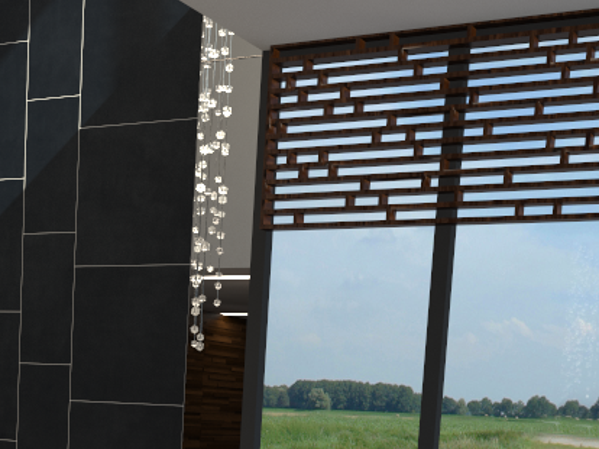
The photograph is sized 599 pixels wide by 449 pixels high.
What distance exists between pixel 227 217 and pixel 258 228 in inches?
7.2

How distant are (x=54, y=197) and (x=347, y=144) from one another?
4.38ft

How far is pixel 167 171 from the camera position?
5.25m

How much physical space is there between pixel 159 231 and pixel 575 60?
1677 millimetres

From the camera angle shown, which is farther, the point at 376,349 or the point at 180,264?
the point at 180,264

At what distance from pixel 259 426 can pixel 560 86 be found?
158 centimetres

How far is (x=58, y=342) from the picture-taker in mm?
5363

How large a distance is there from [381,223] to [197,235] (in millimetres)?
825

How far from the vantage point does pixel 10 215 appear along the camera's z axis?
5561 millimetres

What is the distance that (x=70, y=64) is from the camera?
5.53 metres

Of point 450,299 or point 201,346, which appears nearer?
point 450,299

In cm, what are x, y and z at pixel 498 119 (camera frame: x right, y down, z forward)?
(66, -32, 458)

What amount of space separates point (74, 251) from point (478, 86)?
5.90 feet

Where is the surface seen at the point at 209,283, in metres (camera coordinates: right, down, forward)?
(-0.36, 0.22, 5.09)

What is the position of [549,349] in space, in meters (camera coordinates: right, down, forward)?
(0.86, 0.43, 4.48)

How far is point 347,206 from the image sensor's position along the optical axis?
4.77m

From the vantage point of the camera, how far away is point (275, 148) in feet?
16.5

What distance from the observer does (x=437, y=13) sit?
4600 millimetres

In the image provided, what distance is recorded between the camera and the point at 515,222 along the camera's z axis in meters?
4.53

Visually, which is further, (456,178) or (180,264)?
(180,264)

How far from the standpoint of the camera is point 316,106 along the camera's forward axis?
4.90 meters
